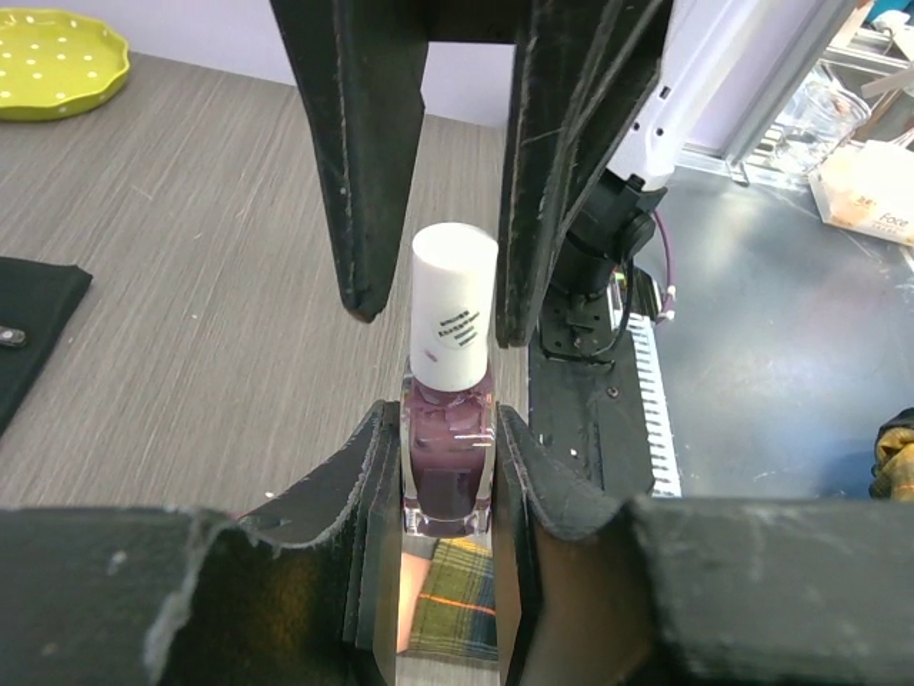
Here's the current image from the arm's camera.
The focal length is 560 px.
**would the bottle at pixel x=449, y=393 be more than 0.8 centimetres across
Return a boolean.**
true

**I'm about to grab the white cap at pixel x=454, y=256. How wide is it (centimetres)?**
about 1.5 centimetres

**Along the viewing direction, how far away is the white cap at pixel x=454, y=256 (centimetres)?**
about 9.9 centimetres

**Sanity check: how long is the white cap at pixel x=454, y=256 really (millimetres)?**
about 33 millimetres

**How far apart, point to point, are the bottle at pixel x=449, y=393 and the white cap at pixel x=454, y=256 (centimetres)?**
about 3.0 centimetres

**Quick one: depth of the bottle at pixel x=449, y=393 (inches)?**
about 4.5 inches

